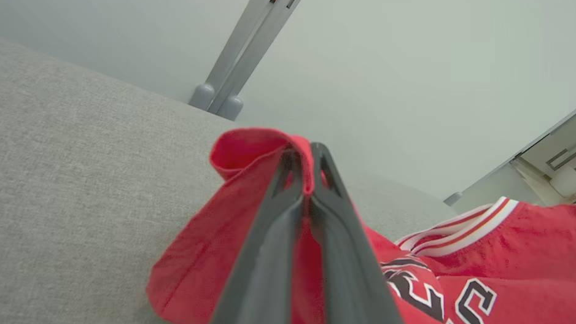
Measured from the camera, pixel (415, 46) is 63.4 cm away.
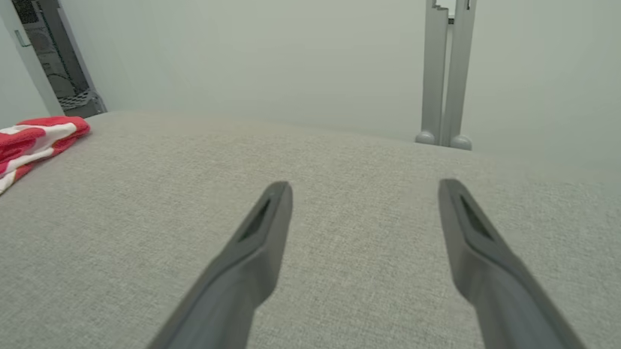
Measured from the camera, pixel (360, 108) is 75.1 cm away.
